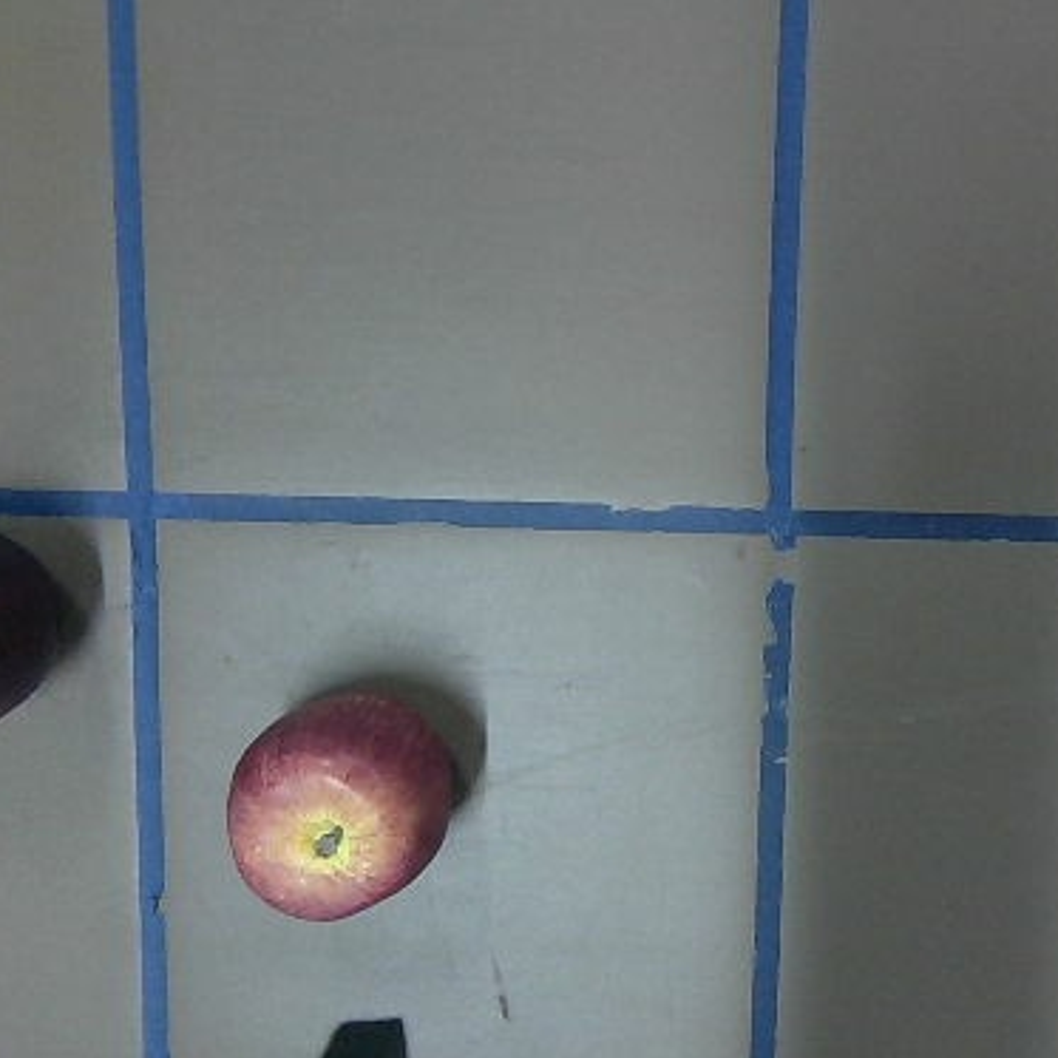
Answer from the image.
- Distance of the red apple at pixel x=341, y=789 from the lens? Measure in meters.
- 0.445 meters or so.
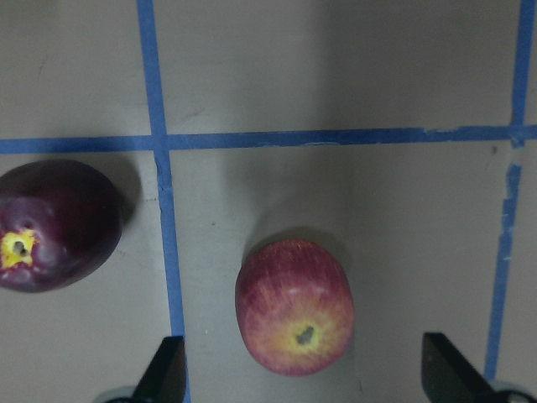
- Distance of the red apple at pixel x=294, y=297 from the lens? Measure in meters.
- 0.218 meters or so.
